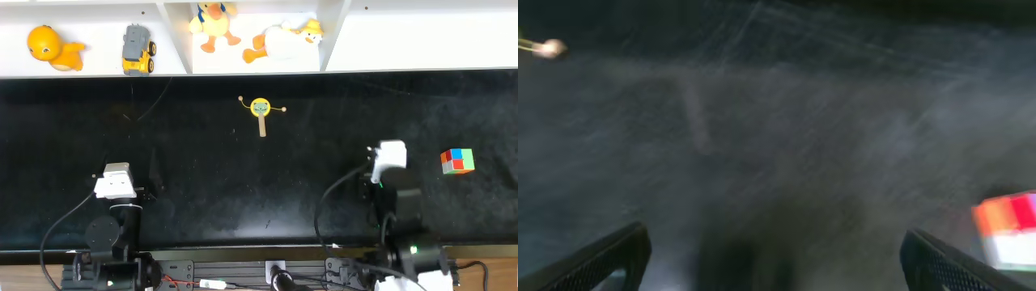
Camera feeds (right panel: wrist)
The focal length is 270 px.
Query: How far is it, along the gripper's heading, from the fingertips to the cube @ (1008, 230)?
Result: 0.086m
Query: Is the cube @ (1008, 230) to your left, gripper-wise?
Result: nope
